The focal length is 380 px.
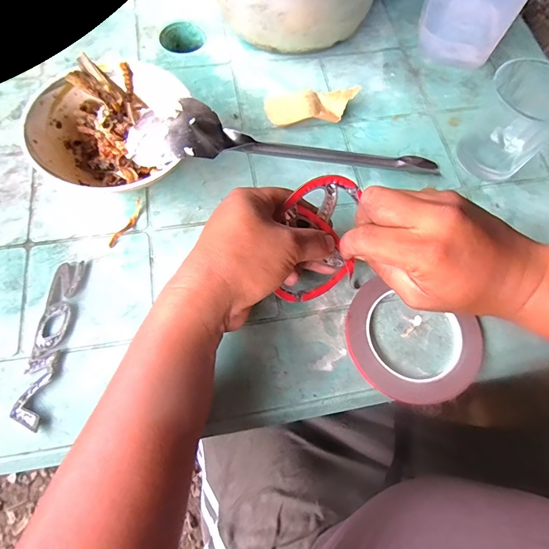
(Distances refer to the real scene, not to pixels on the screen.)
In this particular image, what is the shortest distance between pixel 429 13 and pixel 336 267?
0.326m

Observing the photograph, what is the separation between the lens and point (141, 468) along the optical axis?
0.212 metres

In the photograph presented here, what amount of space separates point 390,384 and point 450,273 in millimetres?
104

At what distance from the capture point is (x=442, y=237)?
25.1 cm

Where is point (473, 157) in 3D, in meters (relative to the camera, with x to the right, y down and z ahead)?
(0.211, -0.124, 0.401)

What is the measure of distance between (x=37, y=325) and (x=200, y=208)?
0.568 ft

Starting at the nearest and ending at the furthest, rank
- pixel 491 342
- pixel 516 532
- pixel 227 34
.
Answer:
pixel 516 532, pixel 491 342, pixel 227 34

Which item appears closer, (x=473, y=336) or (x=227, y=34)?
(x=473, y=336)

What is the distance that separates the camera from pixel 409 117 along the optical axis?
0.425 meters

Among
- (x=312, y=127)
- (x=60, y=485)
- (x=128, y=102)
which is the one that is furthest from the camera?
(x=312, y=127)

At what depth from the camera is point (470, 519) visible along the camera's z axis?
282mm

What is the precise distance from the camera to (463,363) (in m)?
0.314

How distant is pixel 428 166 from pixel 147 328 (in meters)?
0.326

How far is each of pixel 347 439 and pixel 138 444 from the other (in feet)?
1.180

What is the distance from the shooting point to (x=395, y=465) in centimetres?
49.4

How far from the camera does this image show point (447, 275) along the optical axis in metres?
0.256

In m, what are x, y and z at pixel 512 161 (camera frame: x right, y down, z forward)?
(0.241, -0.115, 0.383)

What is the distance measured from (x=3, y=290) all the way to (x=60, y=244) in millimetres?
59

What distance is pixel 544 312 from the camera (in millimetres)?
264

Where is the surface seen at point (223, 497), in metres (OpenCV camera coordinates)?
(-0.061, 0.268, 0.455)

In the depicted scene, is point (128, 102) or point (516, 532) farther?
point (128, 102)

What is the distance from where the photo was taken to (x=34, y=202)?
36.2cm

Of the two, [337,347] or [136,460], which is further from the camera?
[337,347]
